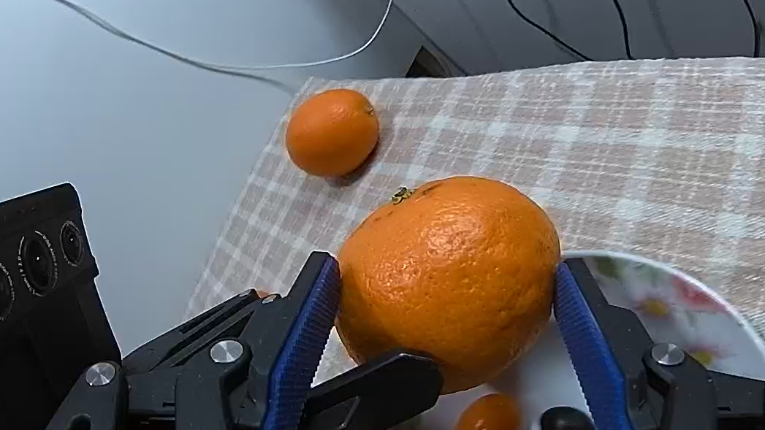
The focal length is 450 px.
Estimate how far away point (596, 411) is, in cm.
7.5
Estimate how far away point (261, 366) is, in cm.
7.1
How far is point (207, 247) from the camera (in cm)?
44.8
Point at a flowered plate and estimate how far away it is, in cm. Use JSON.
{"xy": [724, 336], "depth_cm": 11.2}
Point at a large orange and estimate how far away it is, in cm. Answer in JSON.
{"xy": [448, 271], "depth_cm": 10.7}
